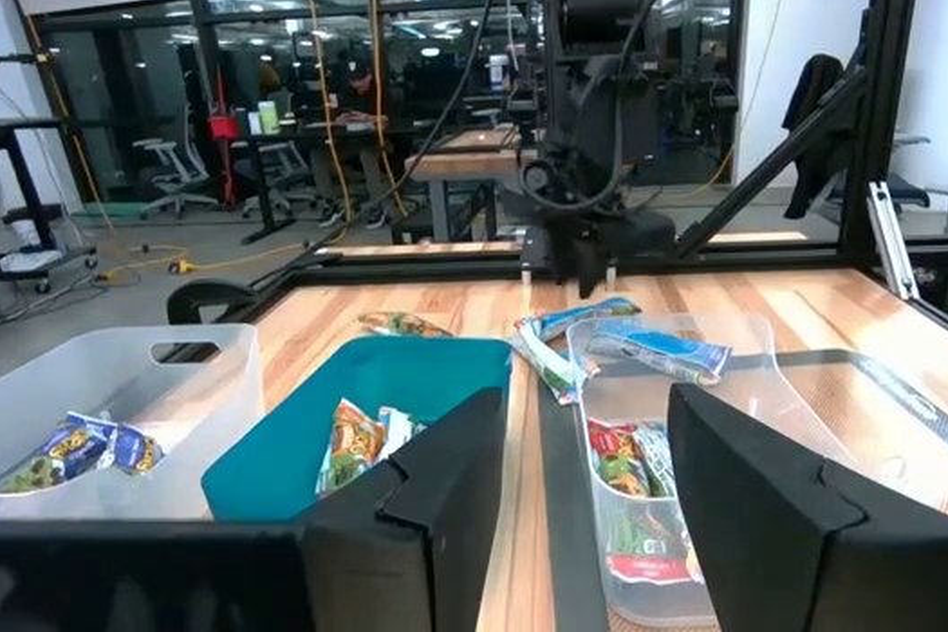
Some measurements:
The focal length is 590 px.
Q: Straight-line distance, gripper fingertips to the teal bin @ (x=414, y=372)? Write numbers in words.
A: fourteen inches
